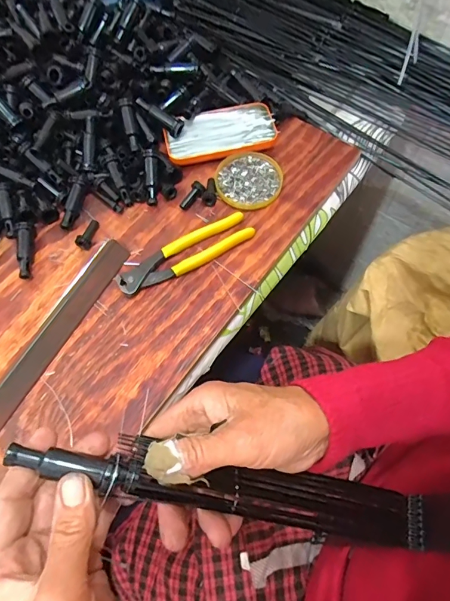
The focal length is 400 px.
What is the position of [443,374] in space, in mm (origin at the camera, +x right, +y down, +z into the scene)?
(161, 54, 296)

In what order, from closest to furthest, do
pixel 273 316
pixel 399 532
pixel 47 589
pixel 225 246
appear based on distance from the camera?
pixel 47 589 → pixel 399 532 → pixel 225 246 → pixel 273 316

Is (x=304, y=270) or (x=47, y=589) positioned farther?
(x=304, y=270)

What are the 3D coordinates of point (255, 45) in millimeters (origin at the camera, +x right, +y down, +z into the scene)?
(46, -391, 618)

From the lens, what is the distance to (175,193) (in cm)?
51.0

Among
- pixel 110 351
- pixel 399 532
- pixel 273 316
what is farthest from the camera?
pixel 273 316

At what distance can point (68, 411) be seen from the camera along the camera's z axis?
40.2 cm

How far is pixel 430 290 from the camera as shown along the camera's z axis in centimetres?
71.5

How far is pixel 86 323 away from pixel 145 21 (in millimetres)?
433

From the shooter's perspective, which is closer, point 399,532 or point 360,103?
point 399,532

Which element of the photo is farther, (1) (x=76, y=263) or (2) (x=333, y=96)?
(2) (x=333, y=96)

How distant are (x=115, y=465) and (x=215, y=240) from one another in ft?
0.982

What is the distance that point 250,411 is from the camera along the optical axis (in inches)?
9.96

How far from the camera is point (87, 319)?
445 millimetres

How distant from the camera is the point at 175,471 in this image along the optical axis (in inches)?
9.69

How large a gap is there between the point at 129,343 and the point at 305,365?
0.263 meters

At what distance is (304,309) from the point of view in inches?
48.20

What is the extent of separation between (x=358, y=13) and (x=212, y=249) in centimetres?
44.6

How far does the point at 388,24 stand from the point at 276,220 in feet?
1.204

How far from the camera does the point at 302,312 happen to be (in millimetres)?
1228

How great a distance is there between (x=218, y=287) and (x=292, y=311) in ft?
2.640

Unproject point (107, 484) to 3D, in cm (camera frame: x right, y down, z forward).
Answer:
(-6.9, 10.9, 23.8)

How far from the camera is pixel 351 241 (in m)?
1.066
